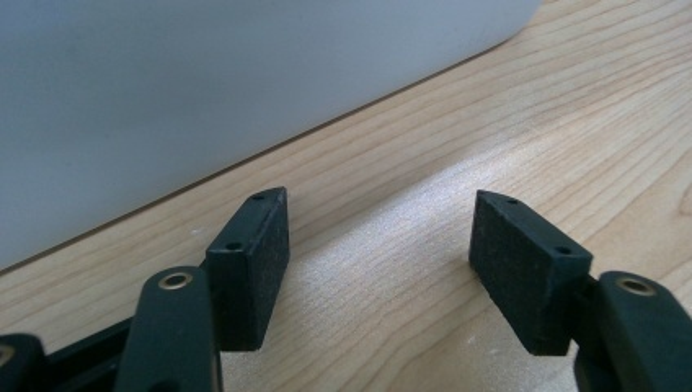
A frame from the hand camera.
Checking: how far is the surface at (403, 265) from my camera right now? 10.8 cm.
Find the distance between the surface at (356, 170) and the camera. 12.5 cm.
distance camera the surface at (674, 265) 10.9 cm.
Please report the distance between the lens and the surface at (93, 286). 10.2 cm.
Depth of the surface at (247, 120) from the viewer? 10.7 cm.
